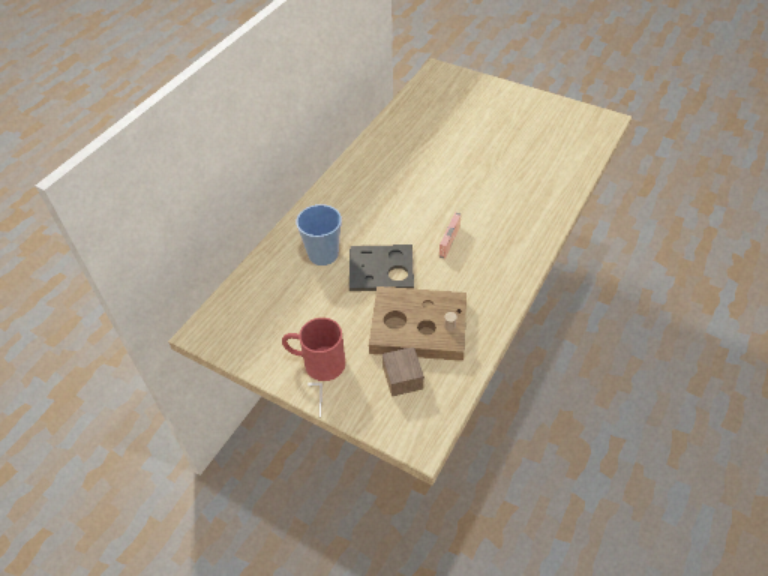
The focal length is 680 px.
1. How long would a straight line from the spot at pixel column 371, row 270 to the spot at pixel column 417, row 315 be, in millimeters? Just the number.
153
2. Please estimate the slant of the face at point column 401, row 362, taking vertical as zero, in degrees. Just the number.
90
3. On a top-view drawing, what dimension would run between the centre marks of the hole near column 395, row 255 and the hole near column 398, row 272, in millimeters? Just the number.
47
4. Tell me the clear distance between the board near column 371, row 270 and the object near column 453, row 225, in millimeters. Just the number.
52
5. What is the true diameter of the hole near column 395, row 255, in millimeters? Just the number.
30
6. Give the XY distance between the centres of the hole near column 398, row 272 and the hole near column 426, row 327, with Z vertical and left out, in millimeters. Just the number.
153
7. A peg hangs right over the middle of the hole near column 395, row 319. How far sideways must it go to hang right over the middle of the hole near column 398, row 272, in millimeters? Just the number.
127
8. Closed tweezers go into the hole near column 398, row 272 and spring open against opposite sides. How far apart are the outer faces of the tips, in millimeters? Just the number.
40
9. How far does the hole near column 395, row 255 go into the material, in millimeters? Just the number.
6
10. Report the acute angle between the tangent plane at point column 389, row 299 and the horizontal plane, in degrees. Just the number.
0
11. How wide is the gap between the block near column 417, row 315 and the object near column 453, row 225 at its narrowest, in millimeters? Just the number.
104
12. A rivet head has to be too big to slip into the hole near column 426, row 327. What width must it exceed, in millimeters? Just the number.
34
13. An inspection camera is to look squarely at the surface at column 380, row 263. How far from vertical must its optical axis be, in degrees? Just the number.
2
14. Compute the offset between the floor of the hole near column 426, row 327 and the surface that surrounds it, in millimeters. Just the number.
24
